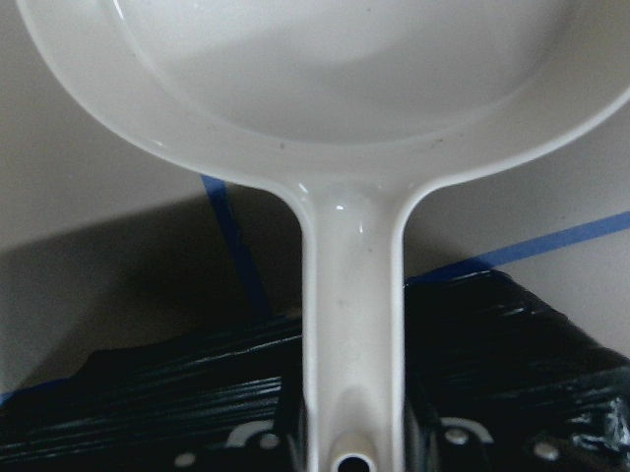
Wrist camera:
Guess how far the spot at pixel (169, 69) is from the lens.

About 17.5 centimetres.

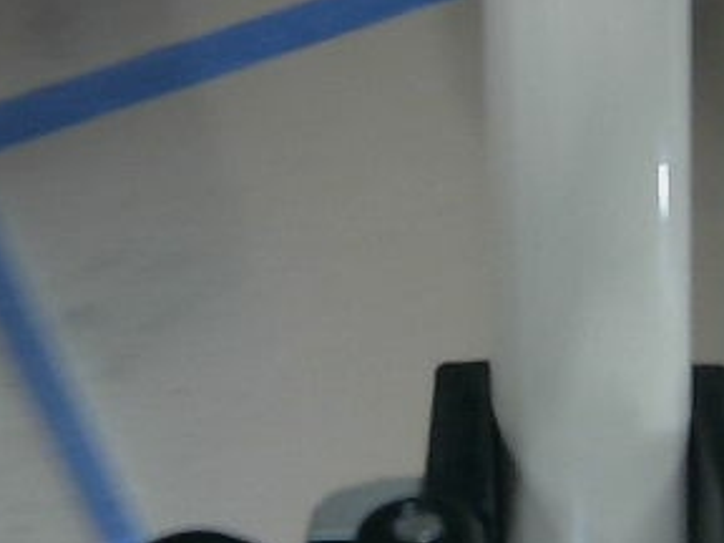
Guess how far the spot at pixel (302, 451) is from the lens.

About 30.1 centimetres.

